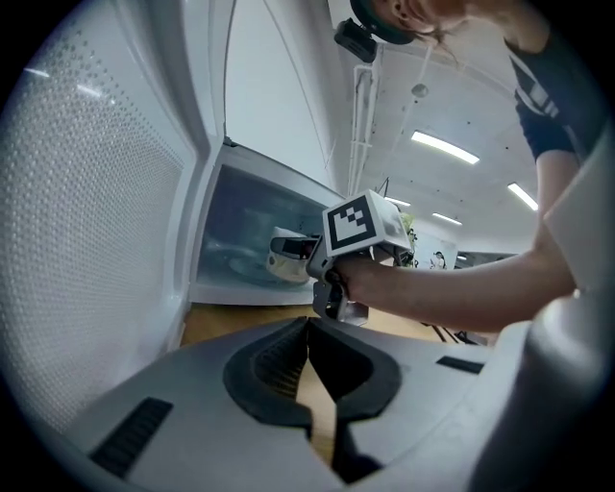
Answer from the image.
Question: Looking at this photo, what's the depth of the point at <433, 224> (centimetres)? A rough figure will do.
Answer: Depth: 468 cm.

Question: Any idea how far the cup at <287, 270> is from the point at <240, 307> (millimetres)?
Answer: Straight line: 114 mm.

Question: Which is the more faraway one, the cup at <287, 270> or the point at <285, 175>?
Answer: The cup at <287, 270>, by depth.

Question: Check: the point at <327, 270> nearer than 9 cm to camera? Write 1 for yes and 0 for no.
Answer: 0

